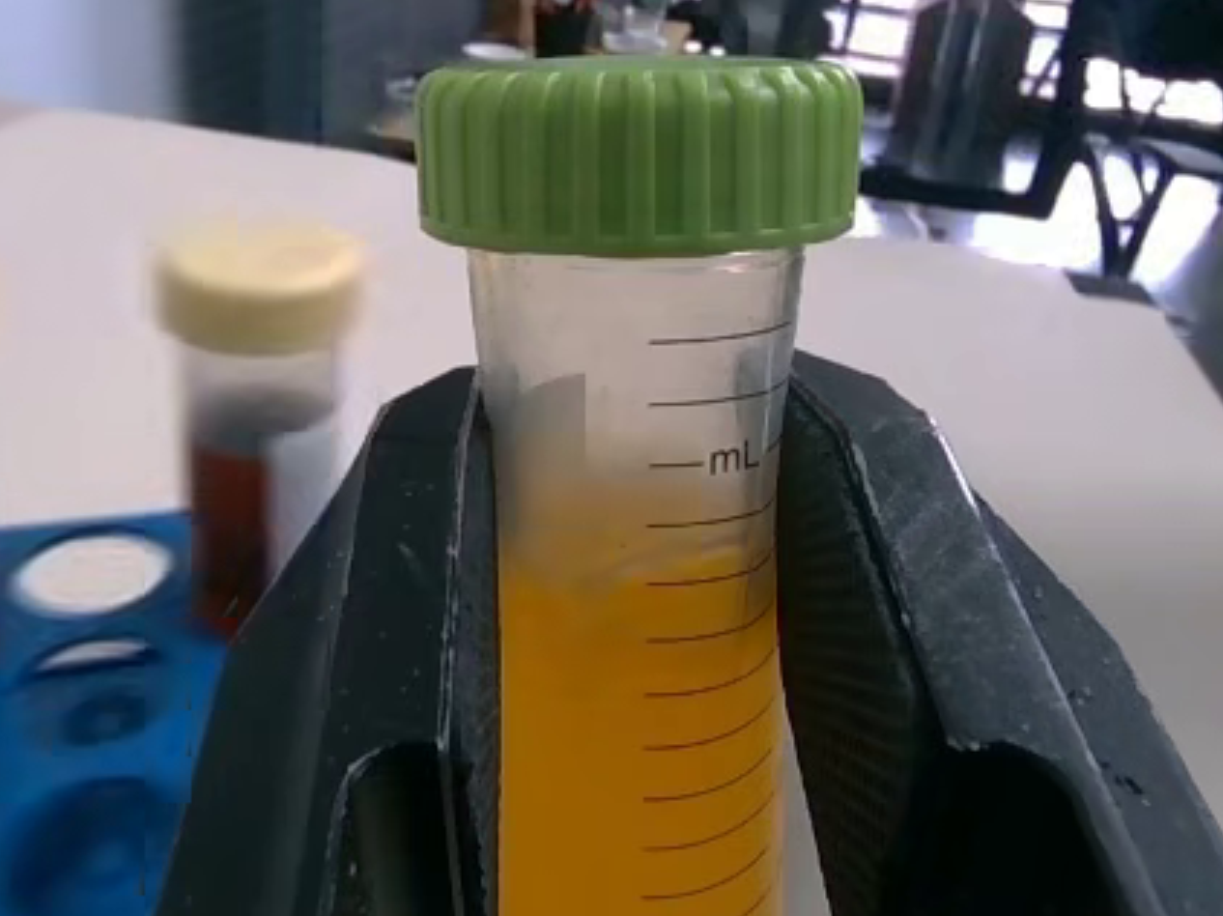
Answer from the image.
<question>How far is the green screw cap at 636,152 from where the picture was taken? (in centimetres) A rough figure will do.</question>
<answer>7 cm</answer>
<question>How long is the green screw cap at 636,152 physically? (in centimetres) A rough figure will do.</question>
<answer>3 cm</answer>
